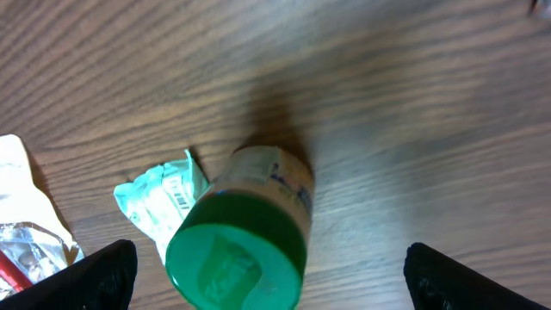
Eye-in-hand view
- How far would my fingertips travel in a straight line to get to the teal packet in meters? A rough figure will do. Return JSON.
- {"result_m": 0.13}
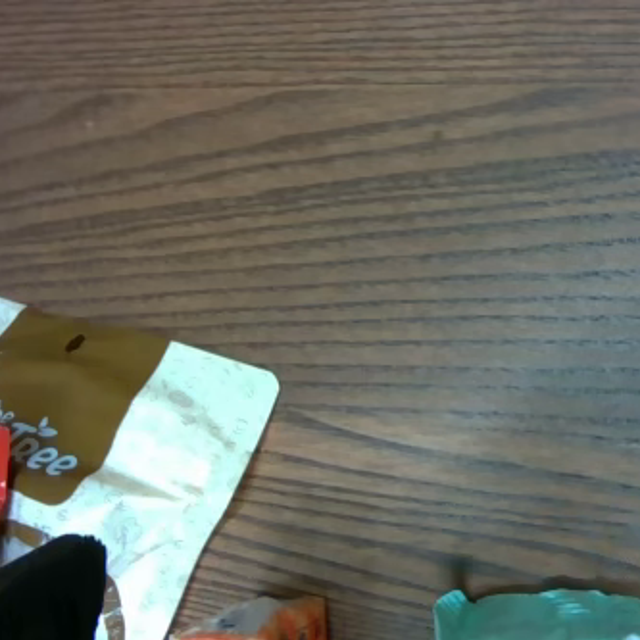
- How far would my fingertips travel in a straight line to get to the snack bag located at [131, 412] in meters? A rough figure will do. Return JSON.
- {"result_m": 0.14}
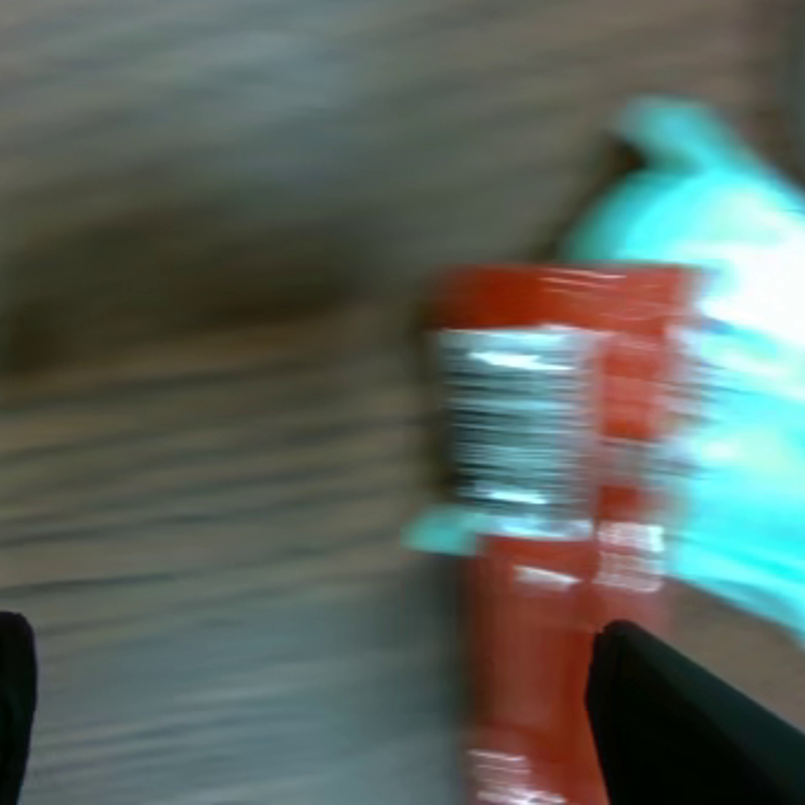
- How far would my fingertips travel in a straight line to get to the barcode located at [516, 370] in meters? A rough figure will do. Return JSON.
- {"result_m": 0.05}
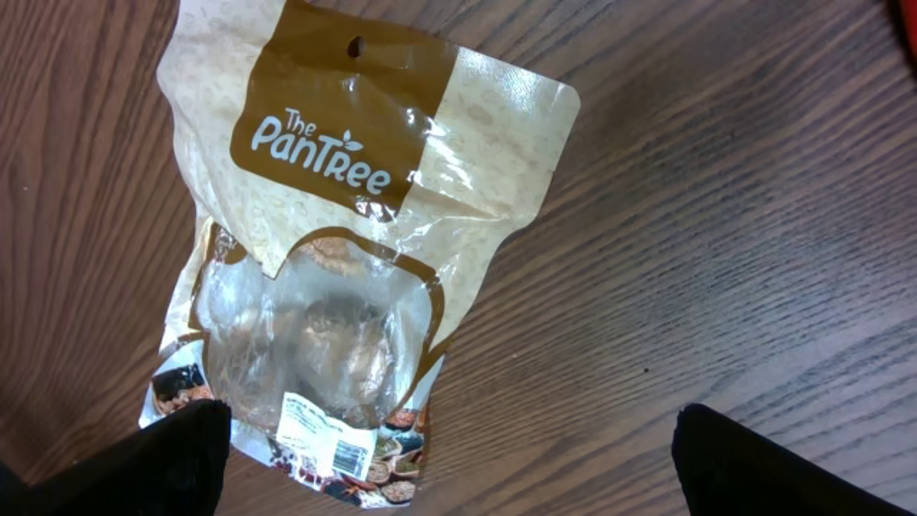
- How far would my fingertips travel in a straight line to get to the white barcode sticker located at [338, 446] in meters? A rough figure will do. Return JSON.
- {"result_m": 0.15}
